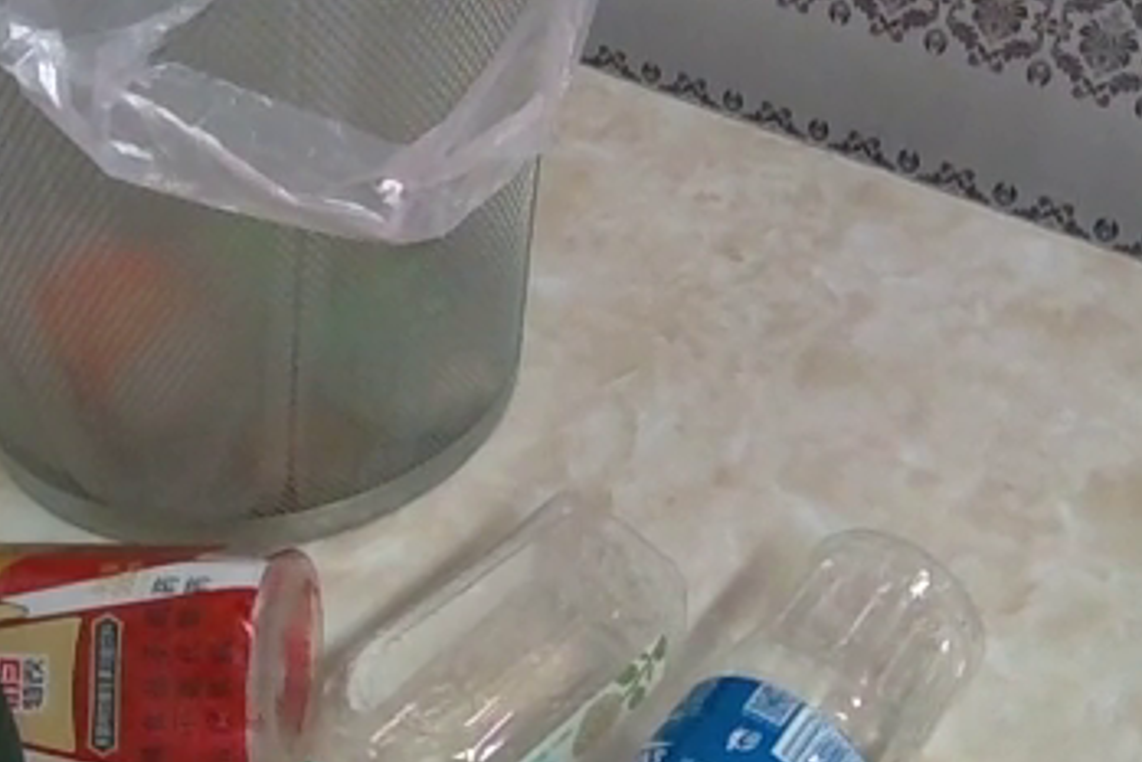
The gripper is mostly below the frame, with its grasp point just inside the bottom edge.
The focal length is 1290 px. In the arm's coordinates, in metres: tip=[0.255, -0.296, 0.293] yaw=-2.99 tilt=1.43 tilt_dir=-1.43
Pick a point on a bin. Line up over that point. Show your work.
Bin: at (109, 224)
Where the gripper would land: below the picture
Offset right in the picture ≈ -0.143 m
Offset up in the picture ≈ 0.242 m
Picture right, in the arm's axes = (cos(yaw), sin(yaw)) = (cos(-2.99), sin(-2.99)) = (-0.989, -0.151)
Picture up, in the arm's axes = (-sin(yaw), cos(yaw)) = (0.151, -0.989)
Move = offset right × picture right + offset up × picture up = -0.143 × (-0.989, -0.151) + 0.242 × (0.151, -0.989) = (0.178, -0.218) m
Goal = tip + move = (0.255, -0.296) + (0.178, -0.218) = (0.433, -0.514) m
Length of the move = √(0.178² + (-0.218)²) = 0.281 m
Lined up before the move (within 0.02 m)? 0.281 ≥ 0.02, so no
